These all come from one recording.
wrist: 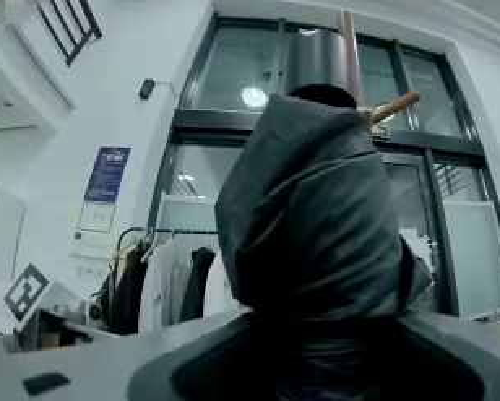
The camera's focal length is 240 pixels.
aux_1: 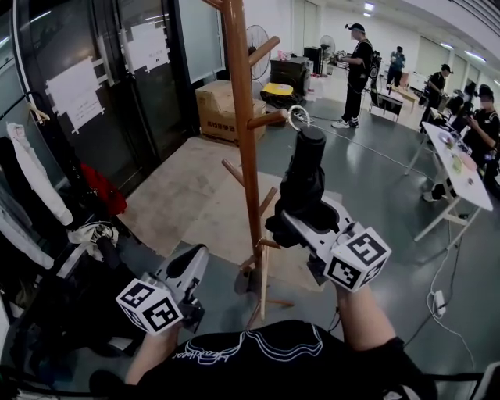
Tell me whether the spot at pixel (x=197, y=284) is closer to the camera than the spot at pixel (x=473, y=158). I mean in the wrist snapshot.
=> yes
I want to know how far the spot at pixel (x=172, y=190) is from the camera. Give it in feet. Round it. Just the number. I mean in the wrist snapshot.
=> 7
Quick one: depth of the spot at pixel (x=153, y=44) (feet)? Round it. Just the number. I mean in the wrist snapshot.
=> 8
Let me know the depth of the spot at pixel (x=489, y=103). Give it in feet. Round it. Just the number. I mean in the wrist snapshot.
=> 6
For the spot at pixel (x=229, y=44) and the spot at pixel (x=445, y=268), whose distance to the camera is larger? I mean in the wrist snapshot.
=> spot at pixel (x=229, y=44)
